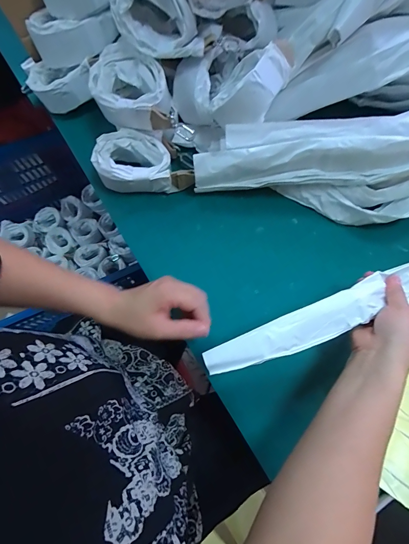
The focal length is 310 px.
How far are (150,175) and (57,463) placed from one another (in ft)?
1.104

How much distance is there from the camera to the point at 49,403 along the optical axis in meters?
0.221

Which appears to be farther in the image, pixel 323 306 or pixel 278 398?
pixel 278 398

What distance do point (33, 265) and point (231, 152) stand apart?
0.272 metres

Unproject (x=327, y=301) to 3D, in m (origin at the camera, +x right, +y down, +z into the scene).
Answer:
(0.133, 0.032, 0.332)

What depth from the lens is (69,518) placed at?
0.187 meters

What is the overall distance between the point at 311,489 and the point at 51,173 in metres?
1.069

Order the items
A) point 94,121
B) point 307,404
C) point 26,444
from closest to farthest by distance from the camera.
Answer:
point 26,444
point 307,404
point 94,121

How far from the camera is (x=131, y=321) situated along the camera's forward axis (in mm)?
335

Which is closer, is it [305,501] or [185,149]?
[305,501]

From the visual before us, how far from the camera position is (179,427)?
0.449 m

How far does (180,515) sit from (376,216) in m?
0.414

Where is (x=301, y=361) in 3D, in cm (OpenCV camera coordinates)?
(12.6, 11.5, 39.7)

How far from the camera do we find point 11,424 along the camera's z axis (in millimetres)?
198

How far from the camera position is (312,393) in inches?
15.27

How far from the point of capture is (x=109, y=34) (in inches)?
17.34

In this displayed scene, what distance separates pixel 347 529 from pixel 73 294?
326mm

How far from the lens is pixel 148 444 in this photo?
0.851 ft

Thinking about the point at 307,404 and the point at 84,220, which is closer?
the point at 307,404

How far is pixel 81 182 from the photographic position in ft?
3.776

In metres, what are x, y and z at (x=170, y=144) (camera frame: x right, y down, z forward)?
(-0.050, -0.187, 0.448)

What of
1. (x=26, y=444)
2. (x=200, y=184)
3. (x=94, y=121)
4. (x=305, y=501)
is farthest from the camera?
(x=94, y=121)

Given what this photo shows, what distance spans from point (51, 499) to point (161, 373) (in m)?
0.288
